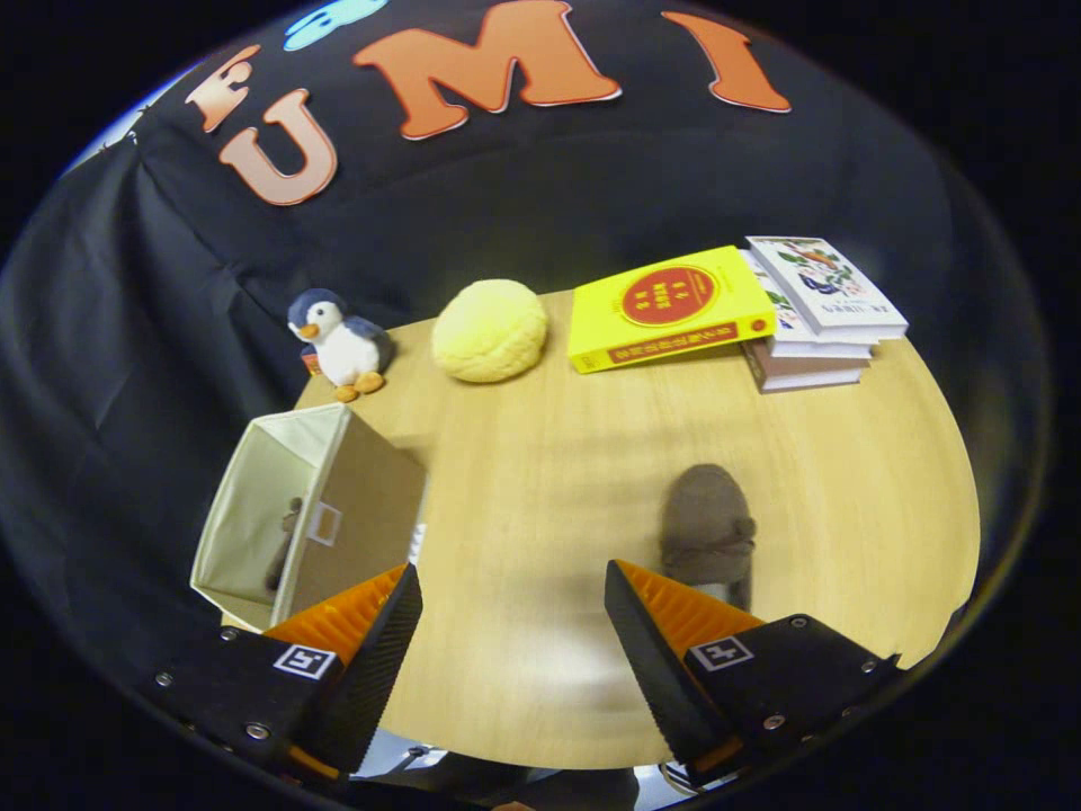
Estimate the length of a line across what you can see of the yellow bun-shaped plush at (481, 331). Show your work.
True span ≈ 15.5 cm
Endpoints: (432, 331), (546, 331)
Span in the image = 546 - 432 = 114 px
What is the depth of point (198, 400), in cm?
74.1
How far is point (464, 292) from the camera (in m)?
0.516
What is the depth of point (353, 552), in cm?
31.6
